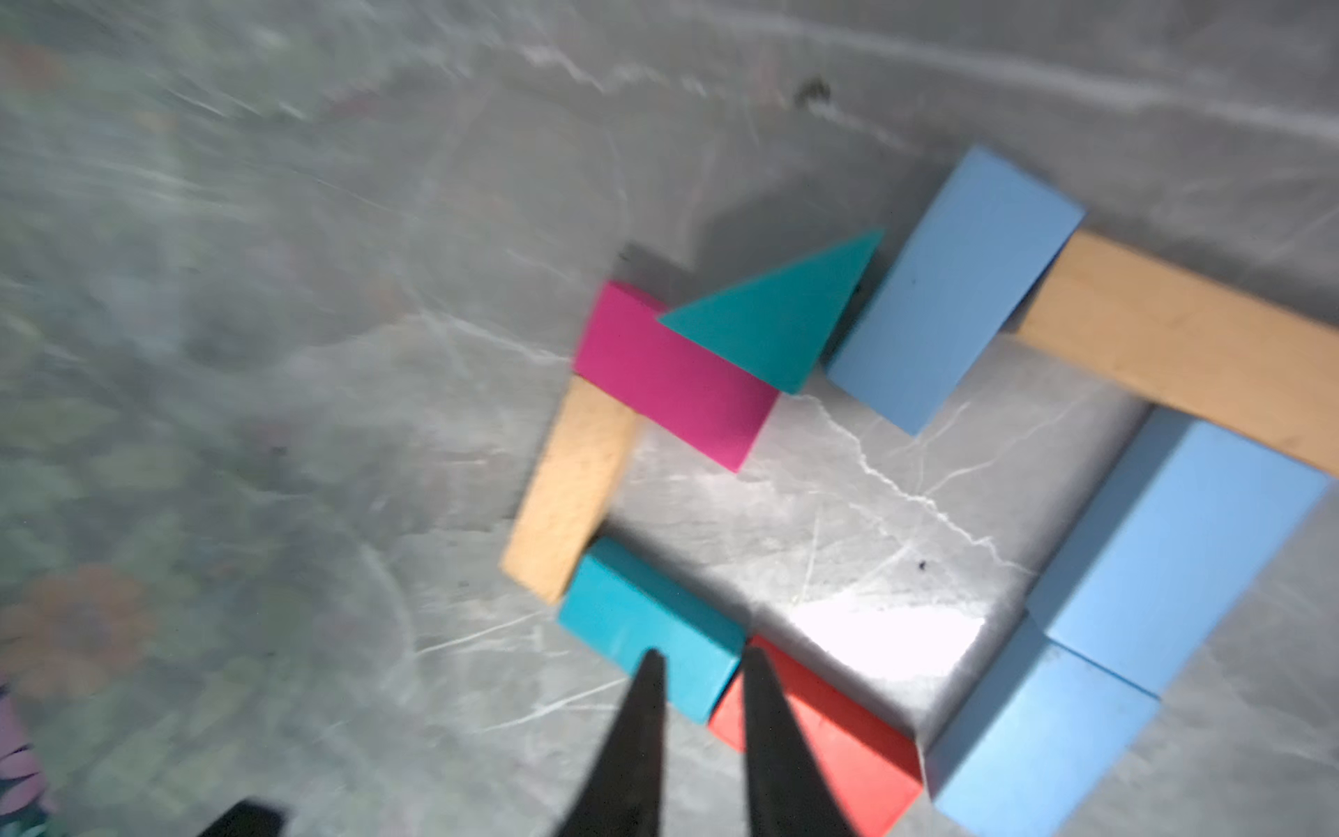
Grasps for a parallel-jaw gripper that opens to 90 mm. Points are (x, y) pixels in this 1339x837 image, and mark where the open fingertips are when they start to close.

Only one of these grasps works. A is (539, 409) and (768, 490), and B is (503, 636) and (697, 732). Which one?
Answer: A

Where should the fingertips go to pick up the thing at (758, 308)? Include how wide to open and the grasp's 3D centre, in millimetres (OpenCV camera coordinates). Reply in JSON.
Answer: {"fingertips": [[529, 418], [772, 499]], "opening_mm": 85, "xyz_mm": [-11, 13, 152]}

